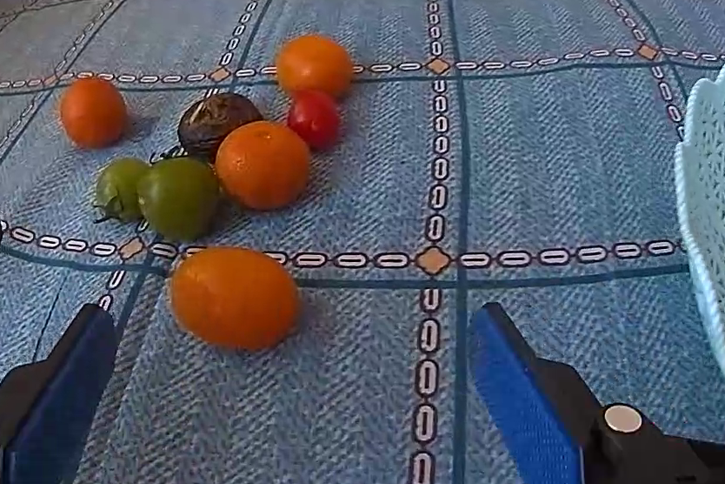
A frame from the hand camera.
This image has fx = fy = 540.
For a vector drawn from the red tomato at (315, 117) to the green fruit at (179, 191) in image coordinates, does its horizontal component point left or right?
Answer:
left
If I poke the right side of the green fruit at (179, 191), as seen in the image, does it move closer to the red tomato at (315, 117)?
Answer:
no
